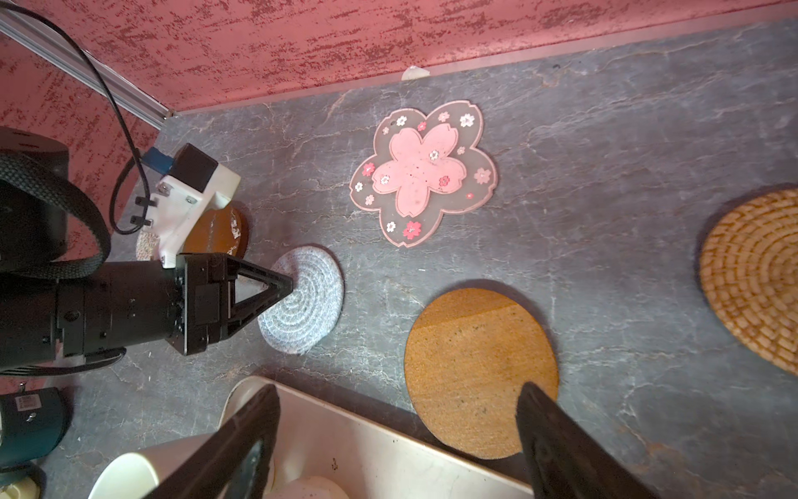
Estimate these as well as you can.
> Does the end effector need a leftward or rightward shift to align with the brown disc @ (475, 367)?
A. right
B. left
A. right
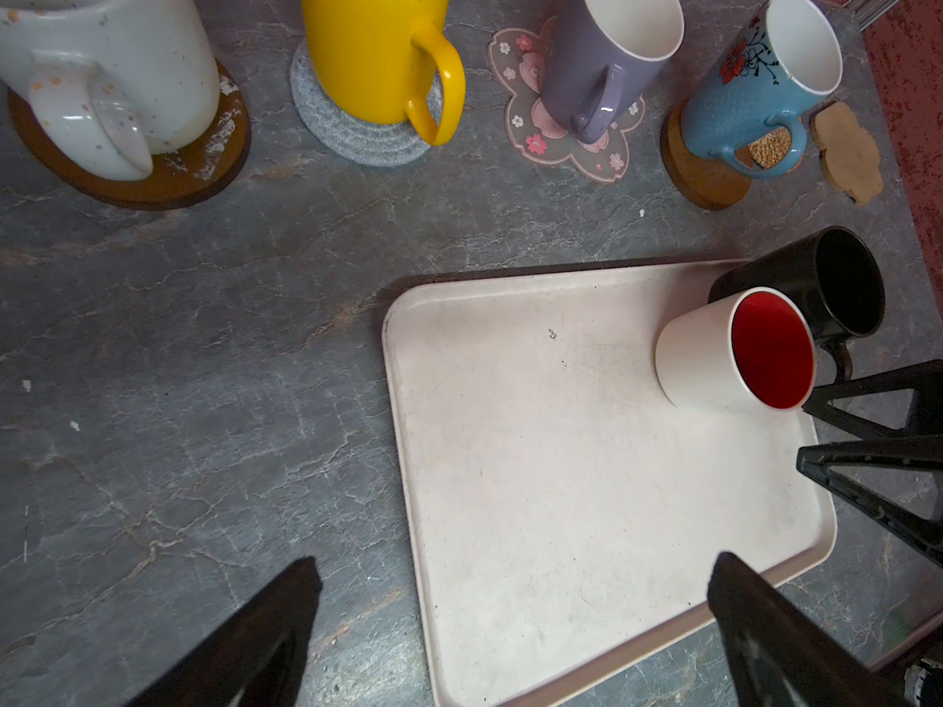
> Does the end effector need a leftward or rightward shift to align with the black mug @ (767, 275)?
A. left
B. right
B. right
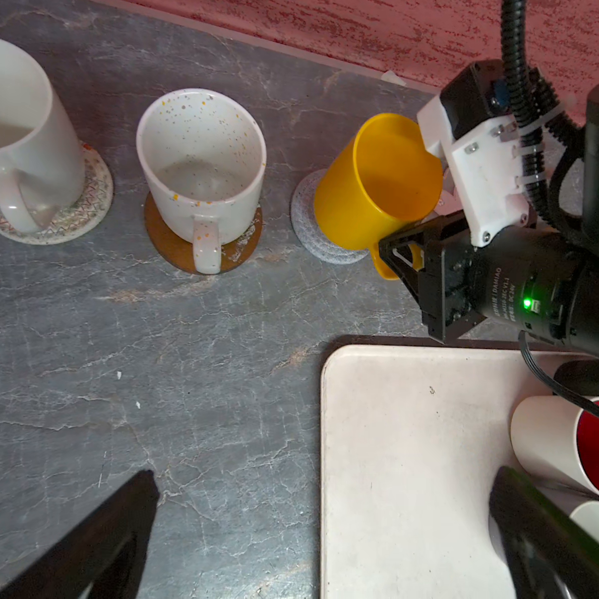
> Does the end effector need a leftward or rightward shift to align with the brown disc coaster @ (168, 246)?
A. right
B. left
B. left
